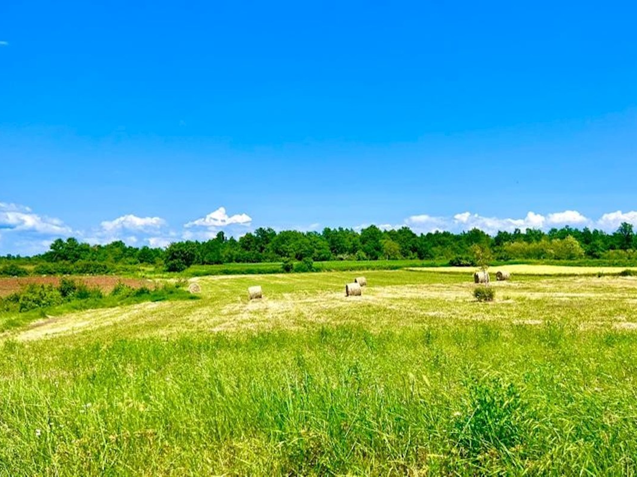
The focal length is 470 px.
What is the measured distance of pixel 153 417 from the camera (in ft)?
16.8

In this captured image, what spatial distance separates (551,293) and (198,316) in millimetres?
26622

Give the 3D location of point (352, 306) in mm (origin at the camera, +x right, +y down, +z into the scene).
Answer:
(2242, 4473, 30799)

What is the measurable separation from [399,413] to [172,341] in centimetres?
1218

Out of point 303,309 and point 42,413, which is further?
point 303,309

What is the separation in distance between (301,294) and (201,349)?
103 feet

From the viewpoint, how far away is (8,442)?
4.35m

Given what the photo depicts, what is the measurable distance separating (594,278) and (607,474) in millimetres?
62483

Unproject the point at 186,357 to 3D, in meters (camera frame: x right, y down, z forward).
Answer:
(-3.31, 2.97, 11.67)

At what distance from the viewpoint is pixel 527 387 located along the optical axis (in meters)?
4.41

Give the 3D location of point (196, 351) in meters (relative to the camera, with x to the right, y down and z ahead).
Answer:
(-3.42, 3.18, 13.13)

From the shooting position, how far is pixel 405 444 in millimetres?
3984

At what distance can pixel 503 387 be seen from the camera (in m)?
4.08

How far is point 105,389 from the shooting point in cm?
664

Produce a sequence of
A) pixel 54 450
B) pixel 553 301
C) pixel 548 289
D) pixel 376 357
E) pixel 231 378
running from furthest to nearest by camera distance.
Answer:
pixel 548 289
pixel 553 301
pixel 376 357
pixel 231 378
pixel 54 450

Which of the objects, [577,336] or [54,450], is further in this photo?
[577,336]

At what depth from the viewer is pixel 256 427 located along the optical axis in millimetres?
4740

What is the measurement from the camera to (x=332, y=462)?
376 cm

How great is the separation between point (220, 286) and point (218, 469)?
2445 inches

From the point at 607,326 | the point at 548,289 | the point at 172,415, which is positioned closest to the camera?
the point at 172,415

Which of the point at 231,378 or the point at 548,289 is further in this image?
the point at 548,289

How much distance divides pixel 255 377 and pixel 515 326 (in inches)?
515

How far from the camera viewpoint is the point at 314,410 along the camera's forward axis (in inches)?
178
